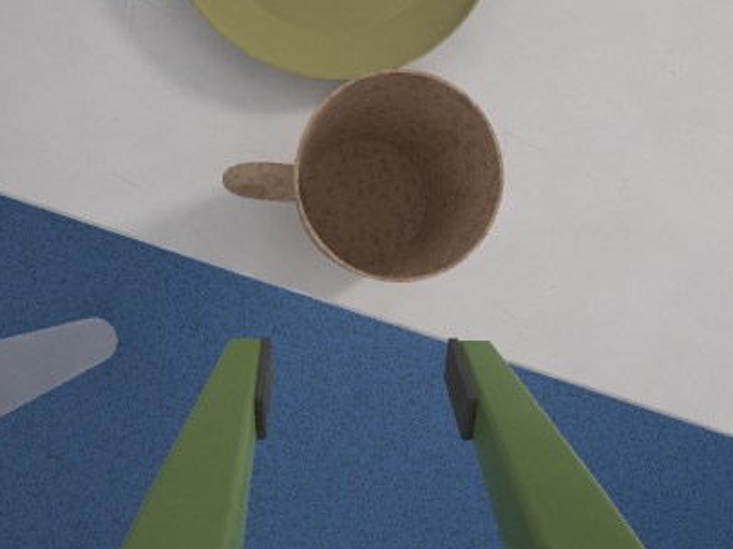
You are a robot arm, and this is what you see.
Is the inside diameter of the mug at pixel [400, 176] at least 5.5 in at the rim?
no
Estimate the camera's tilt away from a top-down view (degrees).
9
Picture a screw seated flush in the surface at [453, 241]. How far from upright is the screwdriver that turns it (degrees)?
86
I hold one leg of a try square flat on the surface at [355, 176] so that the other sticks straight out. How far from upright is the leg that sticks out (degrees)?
0
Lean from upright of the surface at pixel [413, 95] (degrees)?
4
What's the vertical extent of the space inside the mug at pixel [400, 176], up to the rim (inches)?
3.7
